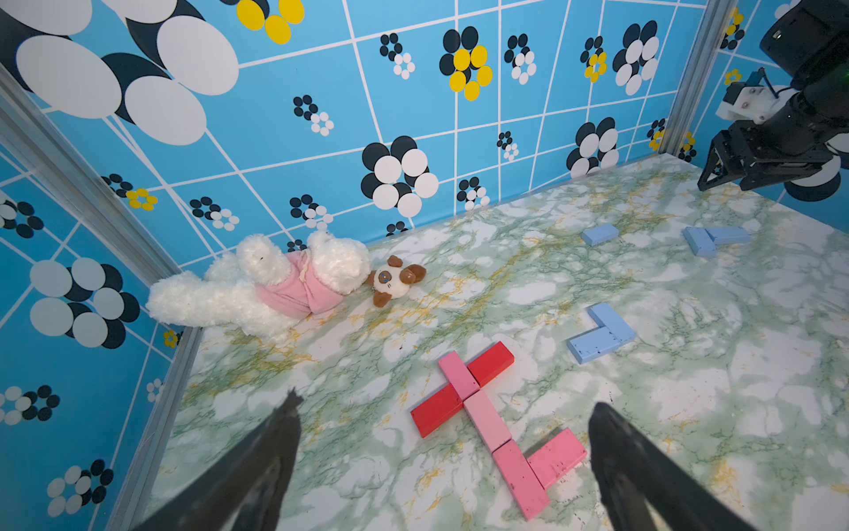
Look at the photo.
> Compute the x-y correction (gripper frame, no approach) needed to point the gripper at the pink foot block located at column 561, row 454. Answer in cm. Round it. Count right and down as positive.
13, 24
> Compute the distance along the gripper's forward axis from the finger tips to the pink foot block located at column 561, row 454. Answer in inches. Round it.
5
